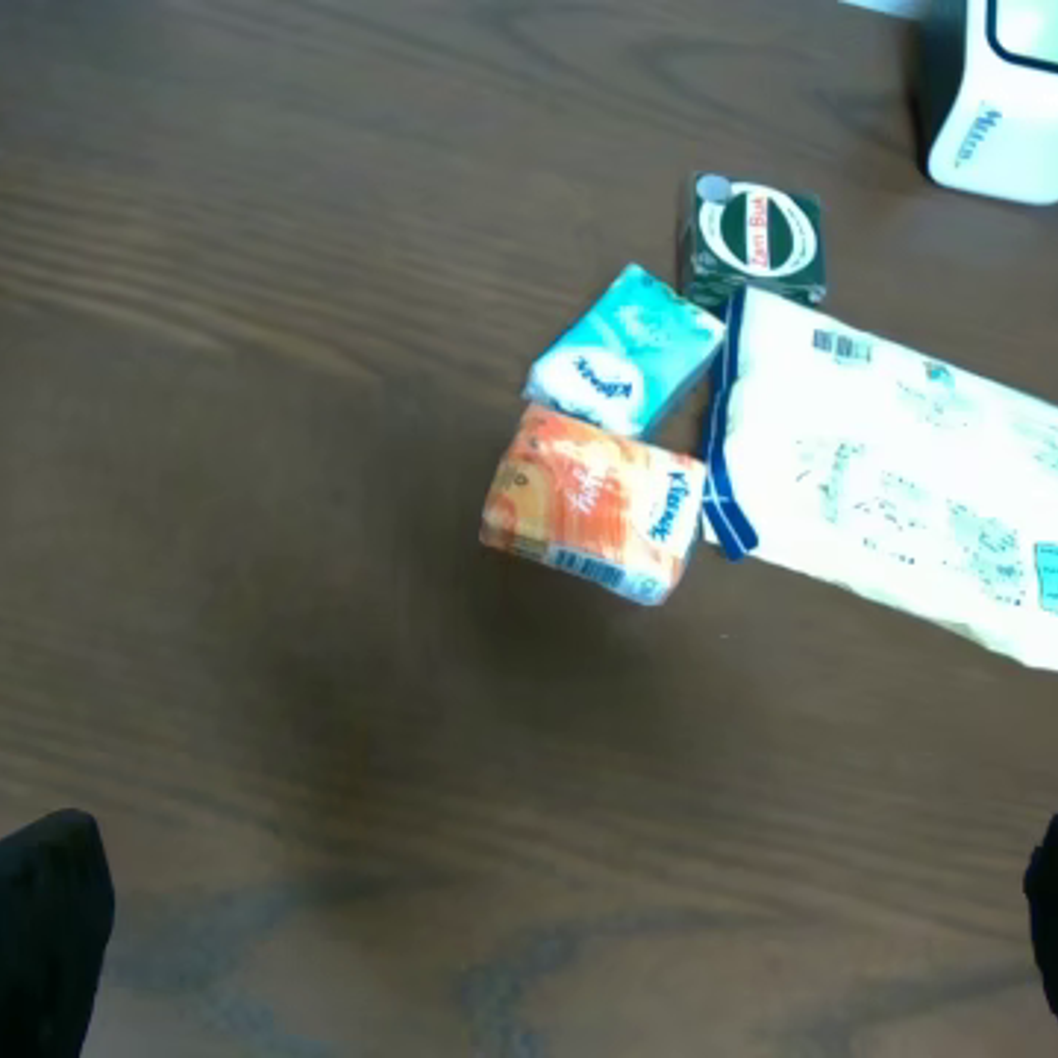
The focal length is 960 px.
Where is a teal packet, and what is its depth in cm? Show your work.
Location: (630, 357)
Edges: (582, 321), (672, 406)
Apparent size = √((672 - 582)² + (406 - 321)²) = 124 px
Real size ≈ 4.9 cm
Depth = focal length × real size / apparent size = 960 × 4.9 / 124 = 37.9 cm
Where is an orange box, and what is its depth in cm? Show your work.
Location: (592, 504)
Edges: (498, 473), (693, 539)
Apparent size = √((693 - 498)² + (539 - 473)²) = 206 px
Real size ≈ 7.4 cm
Depth = focal length × real size / apparent size = 960 × 7.4 / 206 = 34.5 cm
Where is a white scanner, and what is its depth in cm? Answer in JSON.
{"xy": [1021, 57], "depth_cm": 46.5}
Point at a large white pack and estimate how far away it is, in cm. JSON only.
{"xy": [918, 486], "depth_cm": 36.1}
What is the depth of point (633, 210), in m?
0.456
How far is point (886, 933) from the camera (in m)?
0.324
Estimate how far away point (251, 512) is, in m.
0.348
